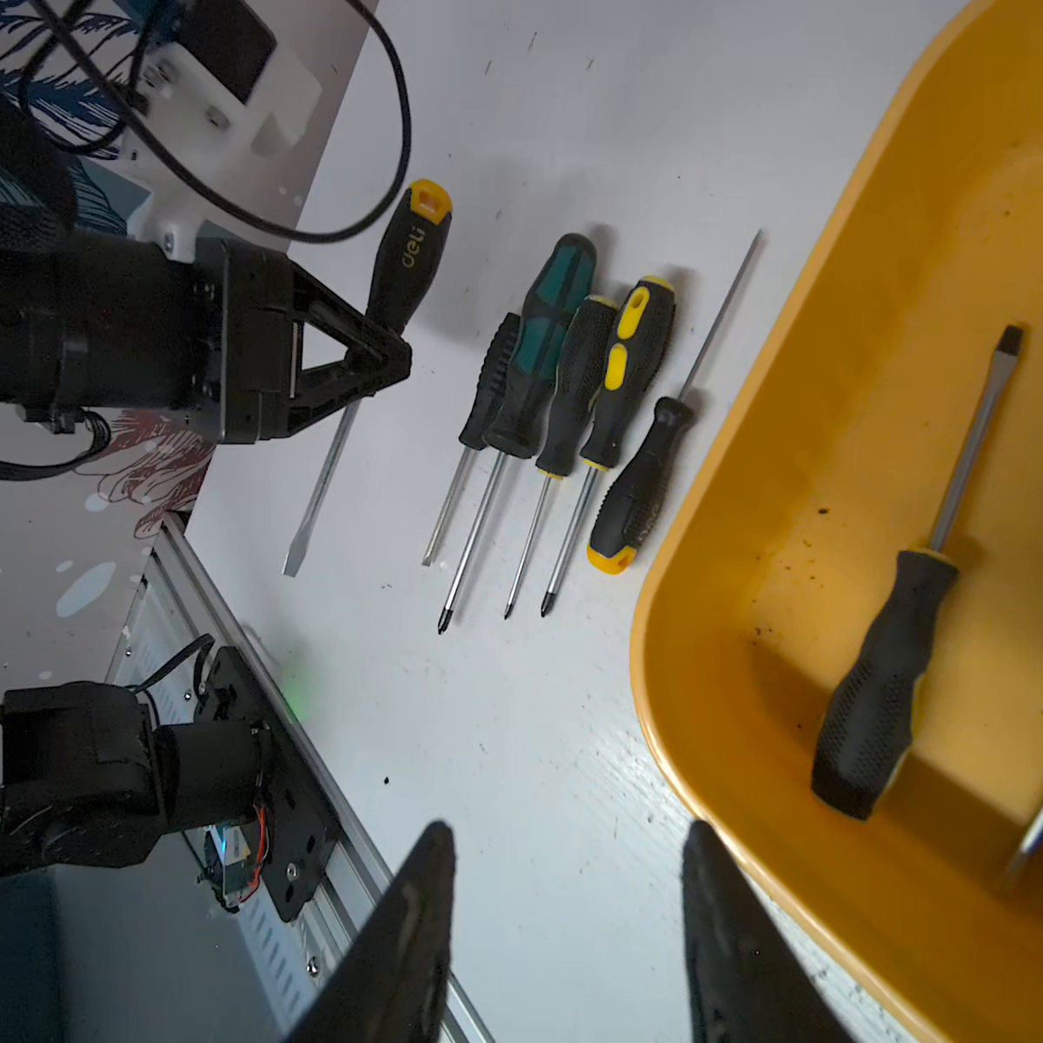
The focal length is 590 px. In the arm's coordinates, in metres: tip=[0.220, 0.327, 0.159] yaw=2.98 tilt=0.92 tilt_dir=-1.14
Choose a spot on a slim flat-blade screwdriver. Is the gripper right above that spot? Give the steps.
Slim flat-blade screwdriver: pixel (912, 613)
Going straight down, the gripper lands at: (781, 768)
Error right in the picture ≈ 0.042 m
Error up in the picture ≈ 0.044 m
Picture right, in the arm's axes = (cos(yaw), sin(yaw)) = (cos(2.98), sin(2.98)) = (-0.987, 0.161)
Picture up, in the arm's axes = (-sin(yaw), cos(yaw)) = (-0.161, -0.987)
Move = error right · picture right + error up · picture up = 0.042 · (-0.987, 0.161) + 0.044 · (-0.161, -0.987) = (-0.049, -0.037) m
New position = tip + move = (0.220, 0.327) + (-0.049, -0.037) = (0.171, 0.290) m
Distance to move = √((-0.049)² + (-0.037)²) = 0.061 m
Lined up (within 0.02 m)? 0.061 ≥ 0.02, so no
